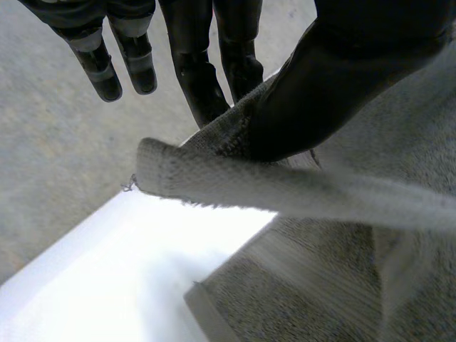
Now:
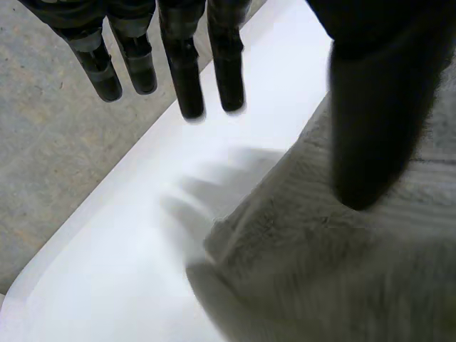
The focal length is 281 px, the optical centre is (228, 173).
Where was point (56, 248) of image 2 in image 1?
[41, 271]
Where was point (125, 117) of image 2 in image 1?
[124, 162]
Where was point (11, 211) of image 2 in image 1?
[4, 231]
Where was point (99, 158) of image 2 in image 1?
[94, 194]
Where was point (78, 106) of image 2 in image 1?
[86, 148]
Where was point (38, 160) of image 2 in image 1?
[41, 189]
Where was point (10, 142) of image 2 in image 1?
[21, 170]
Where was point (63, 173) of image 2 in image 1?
[60, 203]
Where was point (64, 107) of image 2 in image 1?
[74, 147]
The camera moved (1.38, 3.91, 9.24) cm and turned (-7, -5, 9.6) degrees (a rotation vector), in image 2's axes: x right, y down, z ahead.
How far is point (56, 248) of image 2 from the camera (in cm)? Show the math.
In image 1: (41, 271)
Lens distortion: small
Without the rotation = (41, 271) rotated by (7, 5, -9.6) degrees = (95, 255)
Shift in x = 95 - 56 = 39 px
Pixels from centre = 95 - 228 = -133 px
Depth = (focal length × move right - pixels from centre × move ahead) / shift = (281 × 1.38 - (-133) × 9.24) / 39 = (387.78 - (-1228.92)) / 39 = 1616.7 / 39 = 41.5 cm
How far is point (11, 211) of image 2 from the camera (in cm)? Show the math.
In image 1: (4, 231)
Lens distortion: small
Without the rotation = (4, 231) rotated by (7, 5, -9.6) degrees = (55, 225)
Shift in x = 55 - 11 = 44 px
Pixels from centre = 55 - 228 = -173 px
Depth = (focal length × move right - pixels from centre × move ahead) / shift = (281 × 1.38 - (-173) × 9.24) / 44 = (387.78 - (-1598.52)) / 44 = 1986.3 / 44 = 45.1 cm
